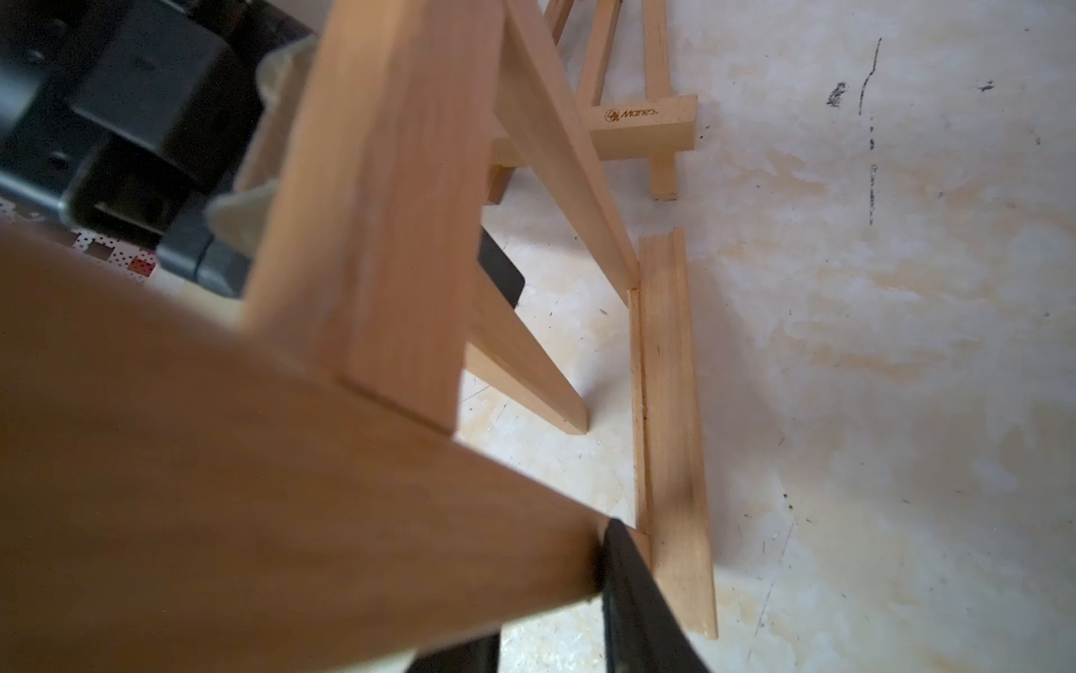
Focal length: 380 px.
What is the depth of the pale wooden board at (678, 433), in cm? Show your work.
Actual size ≈ 2.6 cm
Endpoints: (645, 436), (700, 432)
Apparent size = √((700 - 645)² + (436 - 432)²) = 55 px
Distance = focal length × actual size / apparent size = 380 × 2.6 / 55 = 18.0 cm
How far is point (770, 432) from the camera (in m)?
0.22
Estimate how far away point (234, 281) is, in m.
0.09
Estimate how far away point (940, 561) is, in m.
0.18
